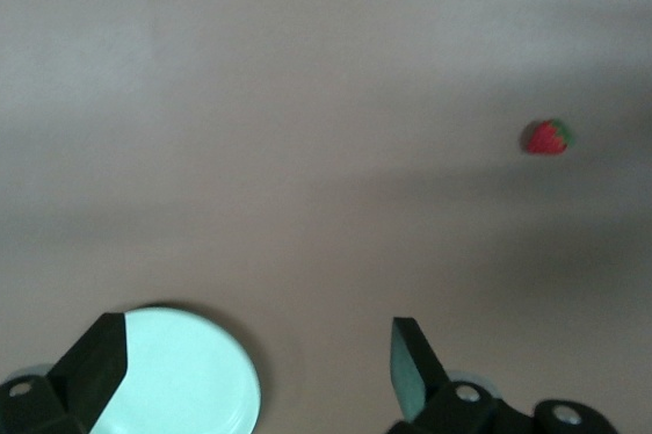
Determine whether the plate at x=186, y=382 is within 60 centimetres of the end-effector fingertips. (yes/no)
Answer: yes
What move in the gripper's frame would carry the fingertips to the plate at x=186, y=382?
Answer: left by 10.0 centimetres, then down by 19.3 centimetres, then forward by 30.4 centimetres
